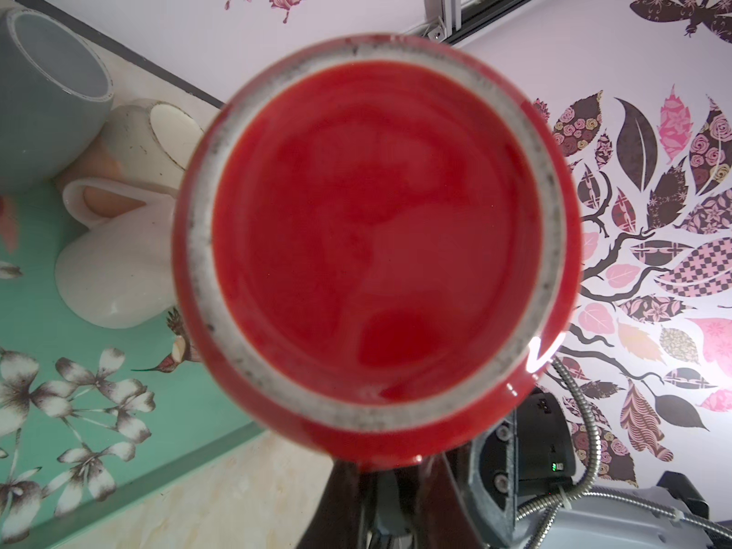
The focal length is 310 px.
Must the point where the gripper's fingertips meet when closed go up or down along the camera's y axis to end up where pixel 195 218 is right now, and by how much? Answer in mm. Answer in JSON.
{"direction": "up", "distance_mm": 59}

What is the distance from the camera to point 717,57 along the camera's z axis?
482 mm

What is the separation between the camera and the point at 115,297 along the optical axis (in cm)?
24.5

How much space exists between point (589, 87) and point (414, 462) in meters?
0.739

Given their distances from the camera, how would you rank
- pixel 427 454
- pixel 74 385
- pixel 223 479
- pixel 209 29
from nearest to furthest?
1. pixel 427 454
2. pixel 74 385
3. pixel 223 479
4. pixel 209 29

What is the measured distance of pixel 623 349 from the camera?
22.61 inches

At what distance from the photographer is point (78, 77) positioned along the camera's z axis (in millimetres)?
203

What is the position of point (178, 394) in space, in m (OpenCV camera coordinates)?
(-0.178, 0.107, 0.308)

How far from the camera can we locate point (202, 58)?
482 mm

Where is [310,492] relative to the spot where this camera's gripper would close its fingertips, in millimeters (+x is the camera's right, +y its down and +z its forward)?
(-80, 229, 336)

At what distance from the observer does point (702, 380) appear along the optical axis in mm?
539

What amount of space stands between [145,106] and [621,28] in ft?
2.505

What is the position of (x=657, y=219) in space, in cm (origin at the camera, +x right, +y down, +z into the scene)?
(54.1, -9.6, 53.5)

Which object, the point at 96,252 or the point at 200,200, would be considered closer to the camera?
the point at 200,200

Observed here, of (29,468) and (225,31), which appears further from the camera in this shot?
(225,31)

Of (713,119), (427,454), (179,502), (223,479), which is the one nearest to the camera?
(427,454)

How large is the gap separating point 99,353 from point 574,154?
2.442 ft

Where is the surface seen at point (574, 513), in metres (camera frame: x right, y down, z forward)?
(0.186, 0.199, 0.269)

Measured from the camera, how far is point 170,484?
0.263 meters

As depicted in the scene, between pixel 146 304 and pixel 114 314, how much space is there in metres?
0.028

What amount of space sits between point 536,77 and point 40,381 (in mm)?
790

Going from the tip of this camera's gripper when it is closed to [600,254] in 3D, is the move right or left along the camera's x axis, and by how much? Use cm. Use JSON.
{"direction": "right", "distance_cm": 45.1}

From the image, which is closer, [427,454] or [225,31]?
[427,454]

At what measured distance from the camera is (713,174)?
0.501 m

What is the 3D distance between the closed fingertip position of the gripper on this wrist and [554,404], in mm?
220

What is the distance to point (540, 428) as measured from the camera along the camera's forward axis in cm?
23.9

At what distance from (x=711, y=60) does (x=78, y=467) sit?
963 millimetres
